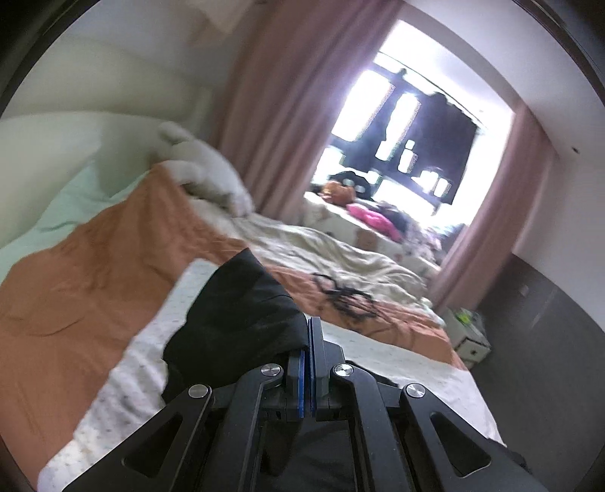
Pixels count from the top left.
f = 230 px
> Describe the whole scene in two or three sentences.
The view, tilted and framed by a dark curved edge, shows a bedroom with a bed covered in rumpled orange, white and cream bedding, with a pale plush toy near the headboard and a tangle of dark cord on the covers. Behind it, pink curtains frame a bright window area where dark clothes hang above a ledge piled with colourful soft items. A black gripper fills the bottom of the view, with dark fabric at its tip, and a small pale cabinet stands beside a grey panel on the right.
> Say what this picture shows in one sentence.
A dark mechanical gripper is held over an unmade bed with orange and white bedding, in a bedroom with pink curtains and a bright window.
> What distance separates the point at (416, 235) from the camera (centimetres)?
163.5
> Using depth, how far is the grey plush toy at (203, 167) from the point at (165, 146) (centimetres)?
22.9
